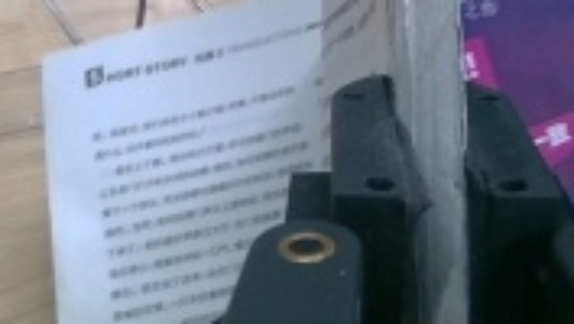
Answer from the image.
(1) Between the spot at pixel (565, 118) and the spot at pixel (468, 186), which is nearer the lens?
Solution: spot at pixel (468, 186)
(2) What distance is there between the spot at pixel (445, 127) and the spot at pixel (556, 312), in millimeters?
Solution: 26
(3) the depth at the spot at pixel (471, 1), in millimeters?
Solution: 215
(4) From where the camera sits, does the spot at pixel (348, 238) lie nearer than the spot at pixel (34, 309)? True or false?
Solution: True
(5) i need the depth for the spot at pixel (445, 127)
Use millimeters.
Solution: 86
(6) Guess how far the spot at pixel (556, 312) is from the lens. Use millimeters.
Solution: 69
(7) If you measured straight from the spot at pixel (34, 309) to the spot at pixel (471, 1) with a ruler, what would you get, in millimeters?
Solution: 177
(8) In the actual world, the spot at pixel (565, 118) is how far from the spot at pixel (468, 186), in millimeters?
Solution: 139
